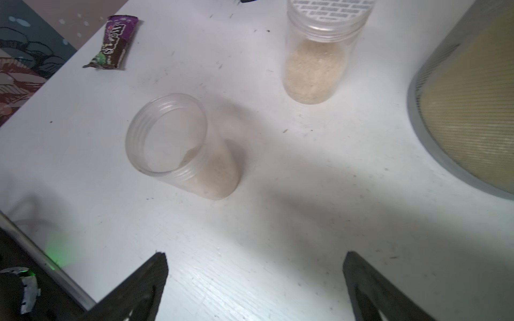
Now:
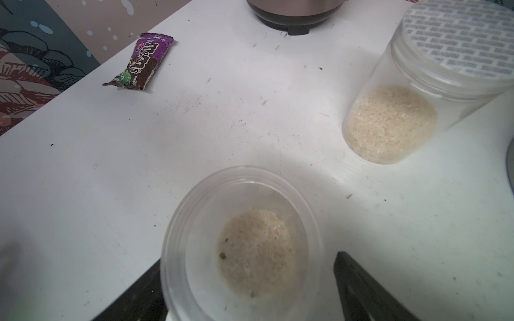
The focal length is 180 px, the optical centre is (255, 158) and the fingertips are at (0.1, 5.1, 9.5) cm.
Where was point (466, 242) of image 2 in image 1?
[367, 151]
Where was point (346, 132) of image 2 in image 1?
[283, 82]
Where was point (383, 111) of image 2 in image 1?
[307, 60]
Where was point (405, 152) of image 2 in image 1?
[322, 90]
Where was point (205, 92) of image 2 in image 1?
[170, 64]
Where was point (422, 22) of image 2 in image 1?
out of view
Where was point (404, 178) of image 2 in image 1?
[328, 113]
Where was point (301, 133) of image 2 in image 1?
[249, 88]
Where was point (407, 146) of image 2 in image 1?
[322, 85]
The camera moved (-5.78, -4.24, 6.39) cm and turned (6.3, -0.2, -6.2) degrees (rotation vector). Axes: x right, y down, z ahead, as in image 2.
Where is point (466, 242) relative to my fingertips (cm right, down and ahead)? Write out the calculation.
Same point in image 1: (367, 151)
Lens distortion: small
Without the rotation = (367, 151) rotated by (-6.3, 0.2, 6.2) degrees = (368, 183)
Shift in x = 368 - 466 = -98 px
Pixels from centre = 368 - 255 = 113 px
Depth = (focal length · move right - pixels from centre · move ahead) / shift = (180 · (-5.78) - 113 · 6.39) / (-98) = (-1040.4 - 722.07) / (-98) = -1762.47 / (-98) = 18.0 cm
Right of the camera ≈ 21.1 cm
Down from the camera ≈ 7.9 cm
Offset = (right, down, depth) - fingertips = (21.1, 7.9, 18.0) - (0.1, 5.1, 9.5) = (21.0, 2.8, 8.5) cm
Is that point where the fingertips would close? no
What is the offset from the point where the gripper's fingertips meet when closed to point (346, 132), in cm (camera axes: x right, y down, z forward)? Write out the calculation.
Same point in image 1: (283, 82)
Lens distortion: small
Without the rotation = (283, 82) rotated by (-6.3, 0.2, 6.2) degrees = (289, 108)
Shift in x = 289 - 346 = -57 px
Pixels from centre = 289 - 255 = 34 px
Depth = (focal length · move right - pixels from centre · move ahead) / shift = (180 · (-5.78) - 34 · 6.39) / (-57) = (-1040.4 - 217.26) / (-57) = -1257.66 / (-57) = 22.1 cm
Right of the camera ≈ 11.1 cm
Down from the camera ≈ -3.0 cm
Offset = (right, down, depth) - fingertips = (11.1, -3.0, 22.1) - (0.1, 5.1, 9.5) = (11.0, -8.1, 12.6) cm
Is that point where the fingertips would close? no
